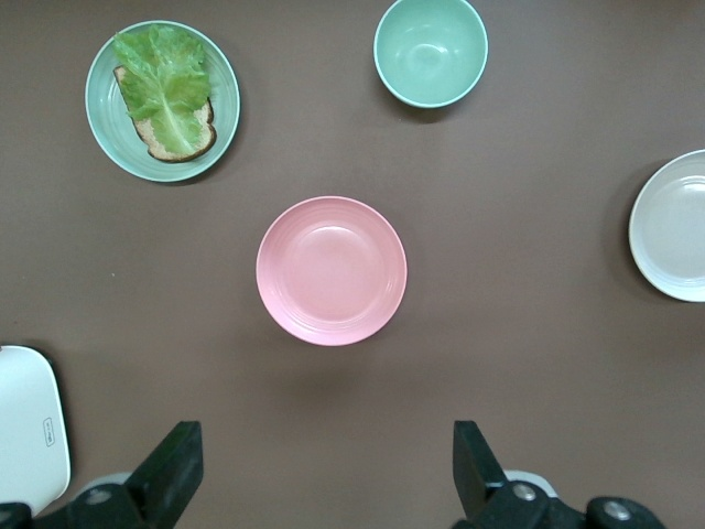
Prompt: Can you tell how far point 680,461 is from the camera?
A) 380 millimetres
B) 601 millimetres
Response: B

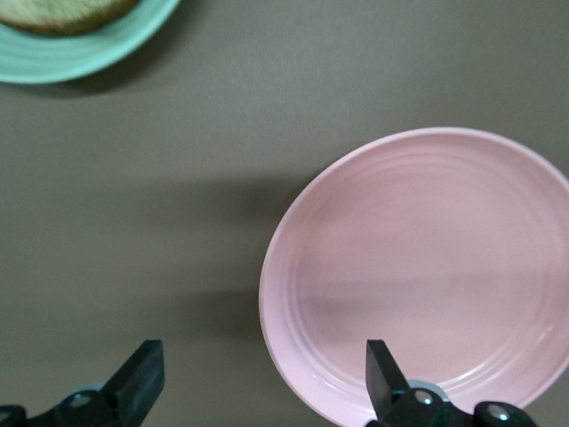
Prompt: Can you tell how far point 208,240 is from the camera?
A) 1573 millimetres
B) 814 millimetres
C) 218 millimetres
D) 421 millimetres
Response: C

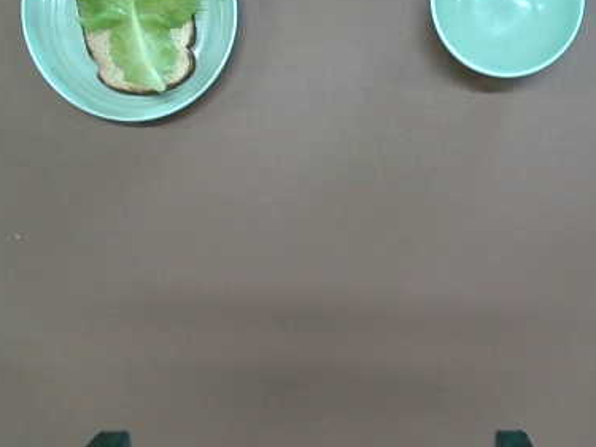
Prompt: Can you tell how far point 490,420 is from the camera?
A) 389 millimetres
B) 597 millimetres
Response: B

